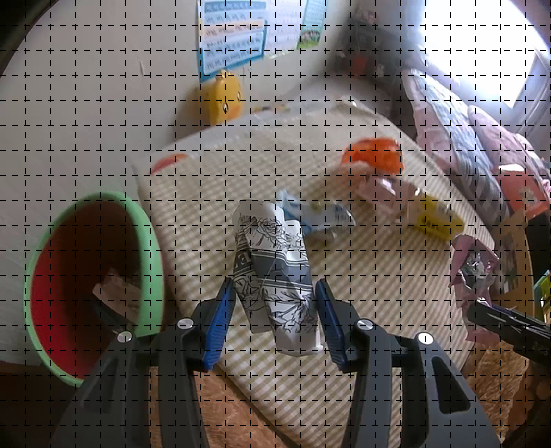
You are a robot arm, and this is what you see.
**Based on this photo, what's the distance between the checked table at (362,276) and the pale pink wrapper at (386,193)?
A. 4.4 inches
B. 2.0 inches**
A

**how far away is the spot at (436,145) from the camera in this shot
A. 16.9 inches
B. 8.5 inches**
A

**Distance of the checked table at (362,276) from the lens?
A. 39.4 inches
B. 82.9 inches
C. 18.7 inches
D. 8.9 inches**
D

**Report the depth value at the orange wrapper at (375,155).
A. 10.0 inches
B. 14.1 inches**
A

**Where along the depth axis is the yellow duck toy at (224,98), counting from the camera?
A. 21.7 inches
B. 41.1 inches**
A

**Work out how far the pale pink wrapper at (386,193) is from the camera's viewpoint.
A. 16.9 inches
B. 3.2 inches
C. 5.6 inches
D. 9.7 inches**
D

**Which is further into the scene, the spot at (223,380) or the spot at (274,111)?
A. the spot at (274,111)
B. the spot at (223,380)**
A

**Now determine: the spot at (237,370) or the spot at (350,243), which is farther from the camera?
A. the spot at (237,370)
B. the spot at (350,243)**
B

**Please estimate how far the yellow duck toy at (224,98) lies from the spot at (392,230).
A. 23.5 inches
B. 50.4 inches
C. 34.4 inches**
A

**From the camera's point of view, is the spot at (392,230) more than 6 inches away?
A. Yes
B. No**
A

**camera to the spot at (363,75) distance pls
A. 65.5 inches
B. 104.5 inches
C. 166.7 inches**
A

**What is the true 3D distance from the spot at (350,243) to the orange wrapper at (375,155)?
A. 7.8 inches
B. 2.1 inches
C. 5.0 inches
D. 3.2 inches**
C

